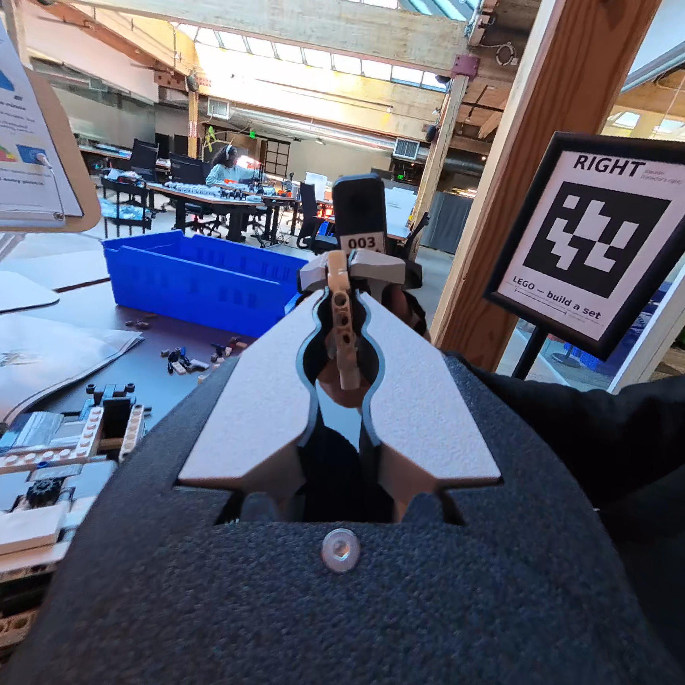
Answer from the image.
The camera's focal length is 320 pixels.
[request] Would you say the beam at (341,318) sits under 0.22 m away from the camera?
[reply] yes
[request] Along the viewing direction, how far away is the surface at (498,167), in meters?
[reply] 0.692 m from the camera.
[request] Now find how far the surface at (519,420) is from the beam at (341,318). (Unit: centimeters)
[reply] Looks like 7.3 cm.
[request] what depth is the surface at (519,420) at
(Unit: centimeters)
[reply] The surface at (519,420) sits about 7.7 cm away.
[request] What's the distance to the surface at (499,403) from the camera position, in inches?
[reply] About 3.2 in.
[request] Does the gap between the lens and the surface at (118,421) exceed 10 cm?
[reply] yes
